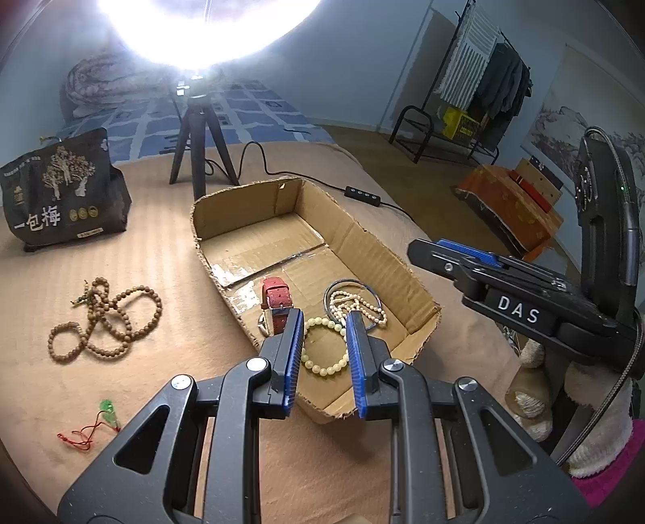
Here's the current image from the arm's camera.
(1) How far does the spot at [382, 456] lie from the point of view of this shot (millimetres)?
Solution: 175 millimetres
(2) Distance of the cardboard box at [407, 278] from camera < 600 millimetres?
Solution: yep
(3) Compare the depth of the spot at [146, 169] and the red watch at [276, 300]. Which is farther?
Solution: the spot at [146, 169]
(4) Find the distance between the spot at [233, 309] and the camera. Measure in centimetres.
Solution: 17.9 centimetres
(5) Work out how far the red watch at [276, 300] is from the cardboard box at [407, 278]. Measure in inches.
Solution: 5.8 inches
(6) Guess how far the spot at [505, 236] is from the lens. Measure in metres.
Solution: 1.294 metres
